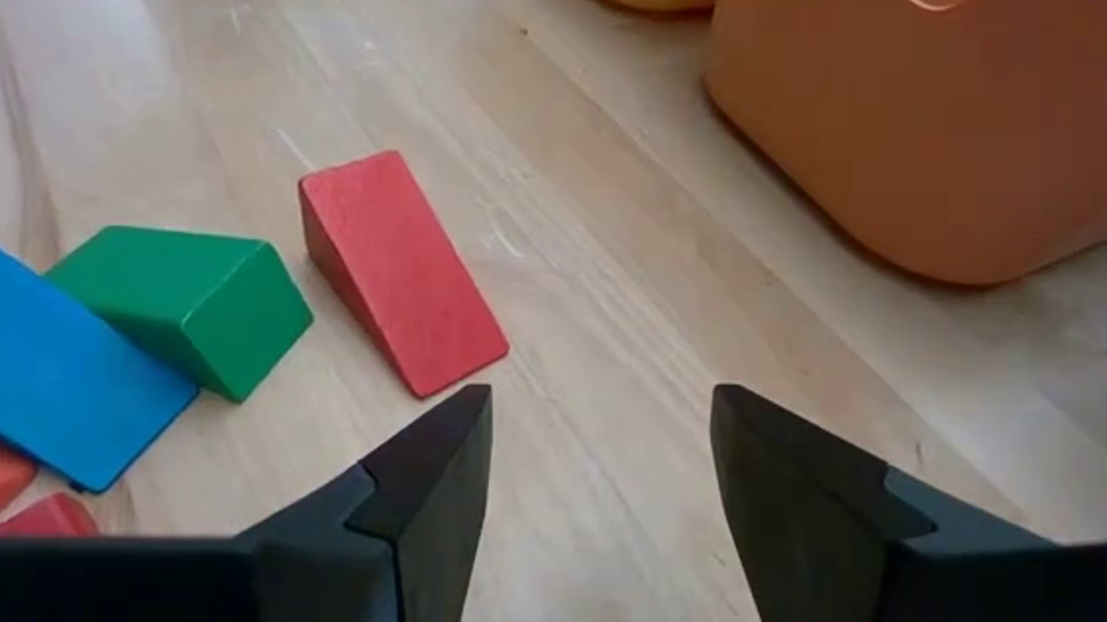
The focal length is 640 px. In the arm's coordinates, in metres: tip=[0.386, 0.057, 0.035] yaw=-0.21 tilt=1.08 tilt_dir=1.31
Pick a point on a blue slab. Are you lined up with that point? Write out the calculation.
Blue slab: pixel (24, 365)
Spot straight below the gripper: (570, 513)
Error right in the picture ≈ -0.115 m
Error up in the picture ≈ 0.017 m
Picture right, in the arm's axes = (cos(yaw), sin(yaw)) = (cos(-0.21), sin(-0.21)) = (0.978, -0.208)
Picture up, in the arm's axes = (-sin(yaw), cos(yaw)) = (0.208, 0.978)
Move = error right × picture right + error up × picture up = -0.115 × (0.978, -0.208) + 0.017 × (0.208, 0.978) = (-0.109, 0.041) m
Target = tip + move = (0.386, 0.057) + (-0.109, 0.041) = (0.277, 0.098) m
Distance to move = √((-0.109)² + 0.041²) = 0.116 m
Lined up (within 0.02 m)? 0.116 ≥ 0.02, so no
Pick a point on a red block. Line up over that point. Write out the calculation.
Red block: pixel (377, 244)
Spot straight below the gripper: (570, 513)
Error right in the picture ≈ -0.051 m
Error up in the picture ≈ 0.061 m
Picture right, in the arm's axes = (cos(yaw), sin(yaw)) = (cos(-0.21), sin(-0.21)) = (0.978, -0.208)
Picture up, in the arm's axes = (-sin(yaw), cos(yaw)) = (0.208, 0.978)
Move = error right × picture right + error up × picture up = -0.051 × (0.978, -0.208) + 0.061 × (0.208, 0.978) = (-0.037, 0.070) m
Target = tip + move = (0.386, 0.057) + (-0.037, 0.070) = (0.349, 0.127) m
Distance to move = √((-0.037)² + 0.070²) = 0.079 m
Lined up already (within 0.02 m)? 0.079 ≥ 0.02, so no
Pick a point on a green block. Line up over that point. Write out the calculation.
Green block: pixel (195, 293)
Spot straight below the gripper: (570, 513)
Error right in the picture ≈ -0.085 m
Error up in the picture ≈ 0.035 m
Picture right, in the arm's axes = (cos(yaw), sin(yaw)) = (cos(-0.21), sin(-0.21)) = (0.978, -0.208)
Picture up, in the arm's axes = (-sin(yaw), cos(yaw)) = (0.208, 0.978)
Move = error right × picture right + error up × picture up = -0.085 × (0.978, -0.208) + 0.035 × (0.208, 0.978) = (-0.076, 0.052) m
Target = tip + move = (0.386, 0.057) + (-0.076, 0.052) = (0.310, 0.109) m
Distance to move = √((-0.076)² + 0.052²) = 0.092 m
Lined up already (within 0.02 m)? 0.092 ≥ 0.02, so no
